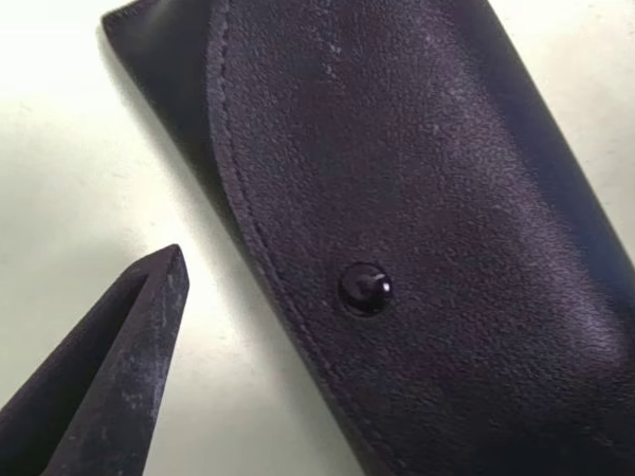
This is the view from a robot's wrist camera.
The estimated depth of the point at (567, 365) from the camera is 107 mm.
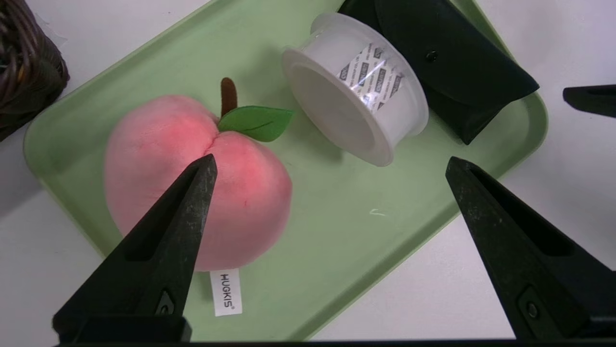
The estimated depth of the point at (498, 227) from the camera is 87 mm.
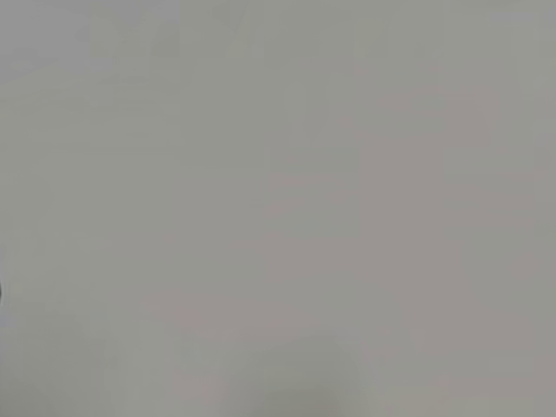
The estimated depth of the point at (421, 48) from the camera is 320 mm.
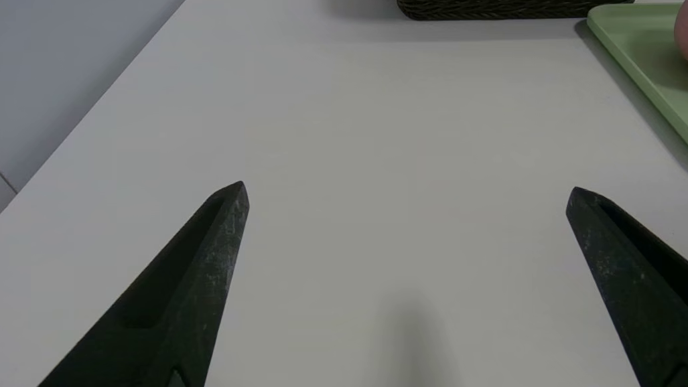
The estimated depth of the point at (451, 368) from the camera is 174 mm.
